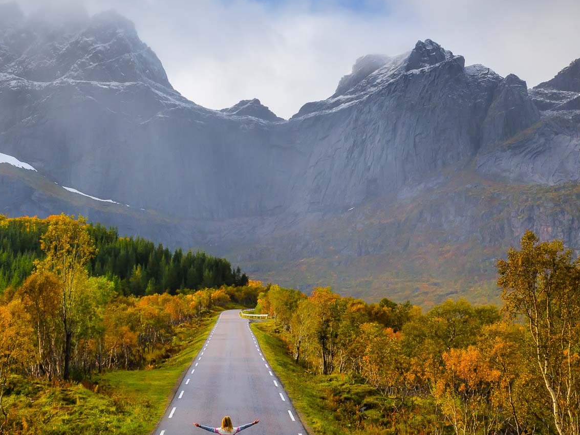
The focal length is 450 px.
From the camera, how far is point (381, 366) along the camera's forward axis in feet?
158

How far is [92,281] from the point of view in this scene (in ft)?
150

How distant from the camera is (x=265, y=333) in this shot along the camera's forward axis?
7431 cm

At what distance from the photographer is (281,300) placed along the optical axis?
7677 cm

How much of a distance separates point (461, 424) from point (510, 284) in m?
18.7

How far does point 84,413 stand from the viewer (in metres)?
24.8

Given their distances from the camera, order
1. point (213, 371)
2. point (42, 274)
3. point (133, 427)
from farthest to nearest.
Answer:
point (213, 371), point (42, 274), point (133, 427)

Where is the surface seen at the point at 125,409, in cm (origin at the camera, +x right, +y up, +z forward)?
(-993, -1157, 2574)

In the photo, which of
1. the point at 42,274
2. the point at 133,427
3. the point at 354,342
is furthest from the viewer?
the point at 354,342

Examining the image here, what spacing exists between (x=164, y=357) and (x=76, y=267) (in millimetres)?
33687

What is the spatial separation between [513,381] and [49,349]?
38.9 metres

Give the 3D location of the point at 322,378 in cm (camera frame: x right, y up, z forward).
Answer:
(262, -1453, 4106)

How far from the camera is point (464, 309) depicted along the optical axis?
6279 centimetres

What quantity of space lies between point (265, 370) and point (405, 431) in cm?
1260

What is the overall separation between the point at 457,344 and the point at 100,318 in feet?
127

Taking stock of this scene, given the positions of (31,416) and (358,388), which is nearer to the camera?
(31,416)

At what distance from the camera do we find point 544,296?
2072 cm

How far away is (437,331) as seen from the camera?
53.2 metres

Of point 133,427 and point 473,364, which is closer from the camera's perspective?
point 133,427

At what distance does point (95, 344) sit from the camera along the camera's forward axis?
54958 millimetres

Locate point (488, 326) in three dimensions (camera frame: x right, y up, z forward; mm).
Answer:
(18238, -10479, 45821)

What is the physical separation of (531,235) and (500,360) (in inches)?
722

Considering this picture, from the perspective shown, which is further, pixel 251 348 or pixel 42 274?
pixel 251 348
